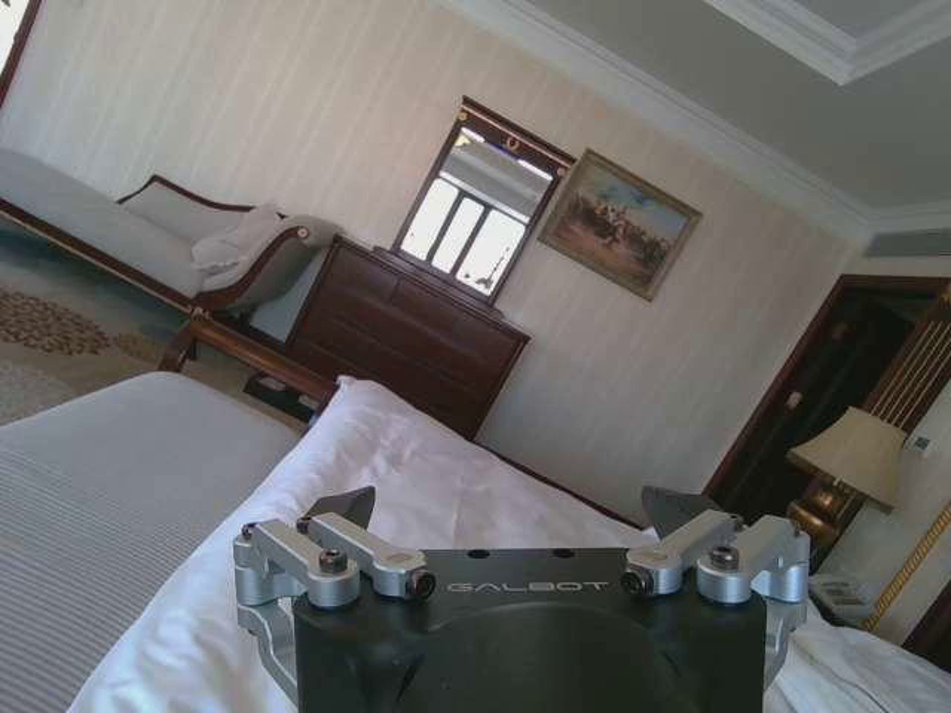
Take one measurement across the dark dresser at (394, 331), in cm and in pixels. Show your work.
Actual size ~ 112.2 cm
Edges: (311, 292), (503, 383)
Size in pixels = sqrt((503 - 311)**2 + (383 - 292)**2) = 212 px
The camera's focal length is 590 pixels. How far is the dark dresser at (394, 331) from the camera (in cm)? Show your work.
Depth = focal length * actual size / size in pixels = 590 * 112.2 / 212 = 312.3 cm
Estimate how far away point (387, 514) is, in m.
1.034
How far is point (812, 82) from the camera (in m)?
2.568
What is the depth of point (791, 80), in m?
2.640
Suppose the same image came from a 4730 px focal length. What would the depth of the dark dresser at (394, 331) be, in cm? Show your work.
Depth = focal length * actual size / size in pixels = 4730 * 112.2 / 212 = 2503.3 cm
